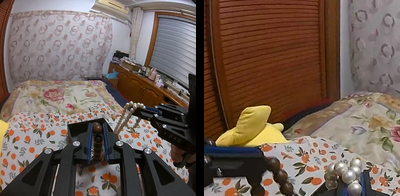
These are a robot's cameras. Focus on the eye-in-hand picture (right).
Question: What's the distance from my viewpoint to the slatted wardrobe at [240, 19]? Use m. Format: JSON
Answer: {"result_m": 0.855}

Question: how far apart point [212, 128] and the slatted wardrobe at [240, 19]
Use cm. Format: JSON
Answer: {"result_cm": 50.7}

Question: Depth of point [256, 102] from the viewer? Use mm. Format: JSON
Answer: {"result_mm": 1016}

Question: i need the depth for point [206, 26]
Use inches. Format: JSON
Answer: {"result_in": 31.0}

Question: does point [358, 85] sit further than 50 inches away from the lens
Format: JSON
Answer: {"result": true}

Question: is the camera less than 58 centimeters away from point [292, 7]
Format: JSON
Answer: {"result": false}

